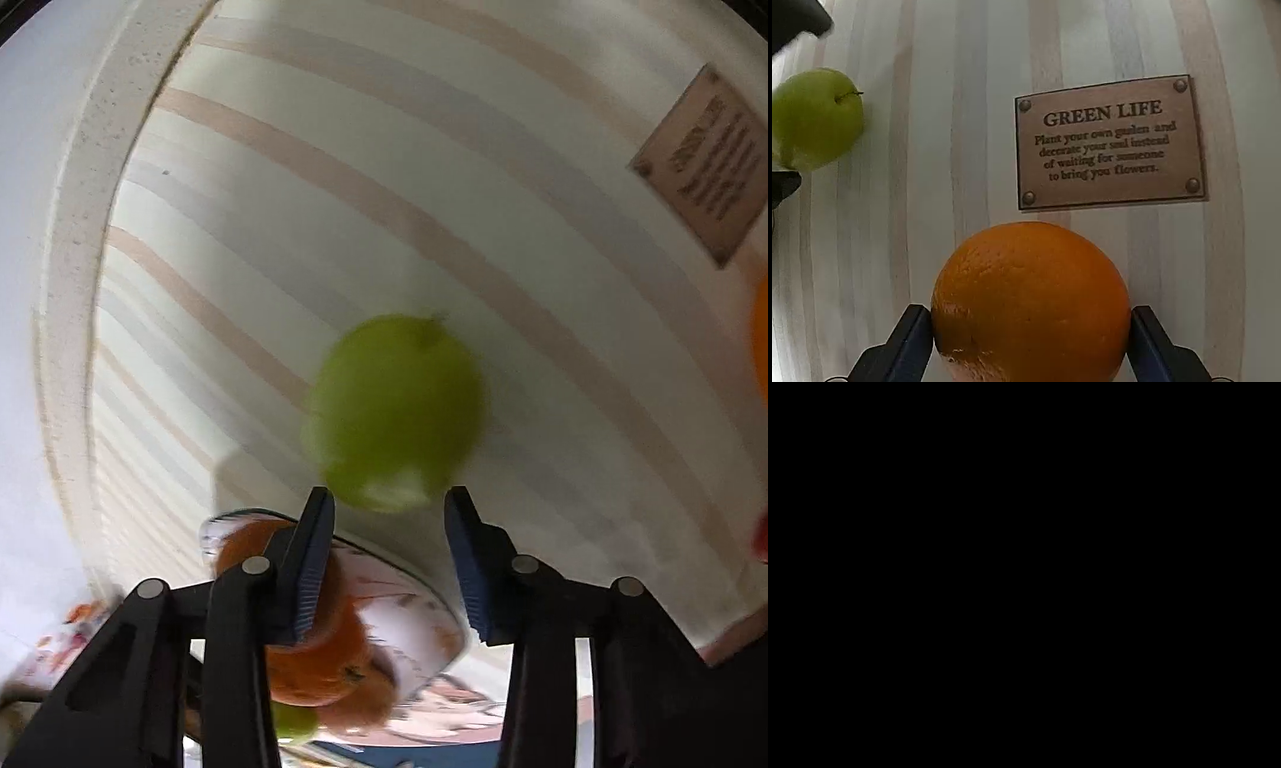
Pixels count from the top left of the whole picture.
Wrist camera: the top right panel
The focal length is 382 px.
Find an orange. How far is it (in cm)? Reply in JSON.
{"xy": [1031, 320], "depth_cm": 9.7}
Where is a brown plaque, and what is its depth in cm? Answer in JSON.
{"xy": [1110, 142], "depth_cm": 14.1}
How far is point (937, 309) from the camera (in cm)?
11.2
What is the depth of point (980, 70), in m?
0.16
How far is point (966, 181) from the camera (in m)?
0.16
